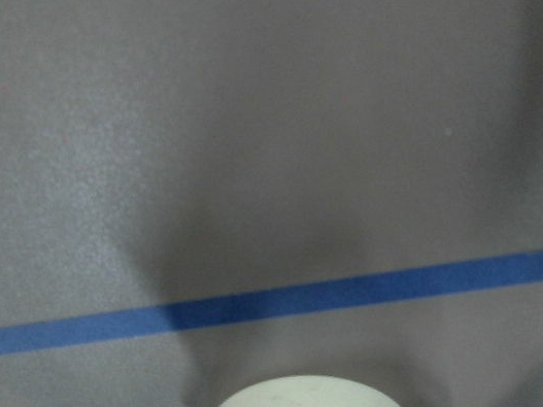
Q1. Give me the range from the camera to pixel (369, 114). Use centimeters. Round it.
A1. 9 cm

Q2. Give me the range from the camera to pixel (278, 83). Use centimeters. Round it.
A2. 9 cm

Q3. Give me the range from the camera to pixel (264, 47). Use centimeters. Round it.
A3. 9 cm

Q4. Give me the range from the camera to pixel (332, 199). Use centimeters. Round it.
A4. 10 cm

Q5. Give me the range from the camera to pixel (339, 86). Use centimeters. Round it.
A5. 9 cm

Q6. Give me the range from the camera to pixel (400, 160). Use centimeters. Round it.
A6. 10 cm

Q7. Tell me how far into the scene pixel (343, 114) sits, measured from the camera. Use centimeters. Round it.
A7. 9 cm

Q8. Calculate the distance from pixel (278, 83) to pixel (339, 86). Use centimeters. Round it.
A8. 1 cm

